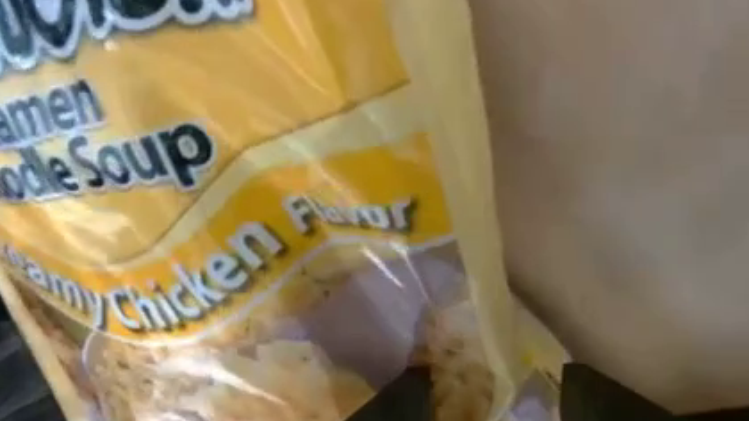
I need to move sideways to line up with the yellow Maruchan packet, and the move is five centimetres to the left.
